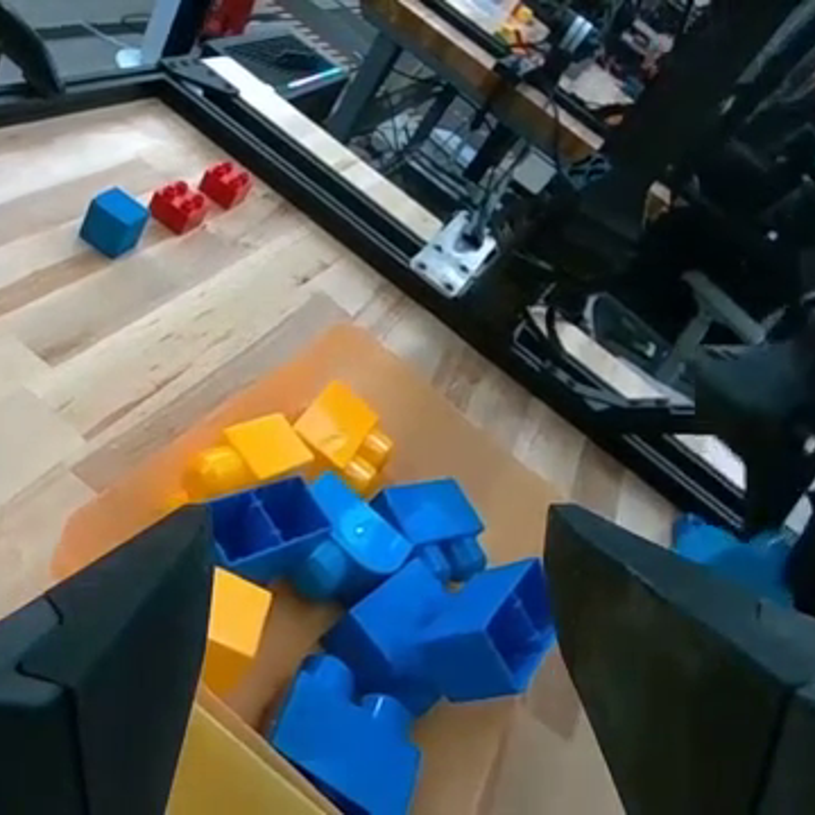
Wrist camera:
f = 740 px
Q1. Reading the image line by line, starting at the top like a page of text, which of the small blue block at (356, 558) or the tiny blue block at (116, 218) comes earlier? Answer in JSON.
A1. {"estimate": "the tiny blue block"}

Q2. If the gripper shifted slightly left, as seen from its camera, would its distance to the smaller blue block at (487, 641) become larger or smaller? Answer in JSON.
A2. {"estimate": "larger"}

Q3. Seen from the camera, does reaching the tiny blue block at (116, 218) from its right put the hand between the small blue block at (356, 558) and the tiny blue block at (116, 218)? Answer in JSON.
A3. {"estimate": "yes"}

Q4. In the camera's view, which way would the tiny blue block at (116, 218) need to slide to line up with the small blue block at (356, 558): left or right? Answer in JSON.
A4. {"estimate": "right"}

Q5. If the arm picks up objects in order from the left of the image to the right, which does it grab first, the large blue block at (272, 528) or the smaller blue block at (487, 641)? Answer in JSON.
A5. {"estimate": "the large blue block"}

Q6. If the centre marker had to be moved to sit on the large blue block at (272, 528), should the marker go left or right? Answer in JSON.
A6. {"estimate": "left"}

